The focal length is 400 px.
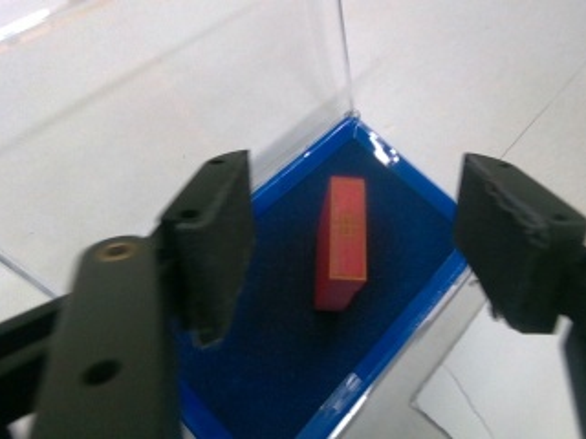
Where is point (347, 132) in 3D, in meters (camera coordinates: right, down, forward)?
(0.025, -0.039, 0.177)

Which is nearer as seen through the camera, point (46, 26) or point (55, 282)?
point (55, 282)

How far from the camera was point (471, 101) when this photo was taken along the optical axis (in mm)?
211

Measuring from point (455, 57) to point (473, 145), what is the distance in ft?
0.204

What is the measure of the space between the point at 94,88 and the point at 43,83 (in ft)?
0.077

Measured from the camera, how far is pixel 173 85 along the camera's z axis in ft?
0.666

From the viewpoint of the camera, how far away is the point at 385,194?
0.550ft

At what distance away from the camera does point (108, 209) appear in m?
0.174

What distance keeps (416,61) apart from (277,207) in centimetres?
12.9

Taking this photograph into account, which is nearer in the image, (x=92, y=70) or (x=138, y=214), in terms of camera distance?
(x=138, y=214)

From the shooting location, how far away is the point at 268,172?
0.609 feet

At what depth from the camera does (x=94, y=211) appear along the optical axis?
0.173 m

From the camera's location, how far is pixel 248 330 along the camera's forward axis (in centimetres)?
14.2

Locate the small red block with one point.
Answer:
(343, 242)

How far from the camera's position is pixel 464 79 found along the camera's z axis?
21.8 centimetres

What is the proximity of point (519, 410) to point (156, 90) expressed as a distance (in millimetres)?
214

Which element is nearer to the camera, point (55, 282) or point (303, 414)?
point (303, 414)

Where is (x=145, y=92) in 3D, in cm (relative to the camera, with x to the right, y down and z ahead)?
(-7.1, -6.2, 20.0)
